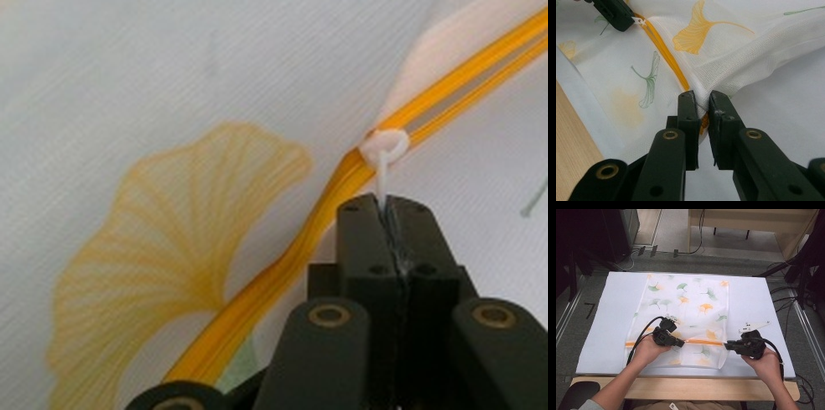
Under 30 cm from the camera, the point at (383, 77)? yep
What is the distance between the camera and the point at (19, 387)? around 10.3 cm
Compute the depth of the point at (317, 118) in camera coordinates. around 11.7 cm
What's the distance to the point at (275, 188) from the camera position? around 11.6 cm
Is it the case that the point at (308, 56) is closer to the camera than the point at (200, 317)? nope
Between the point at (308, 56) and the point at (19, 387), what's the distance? around 9.8 cm
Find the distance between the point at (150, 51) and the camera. around 12.0 cm
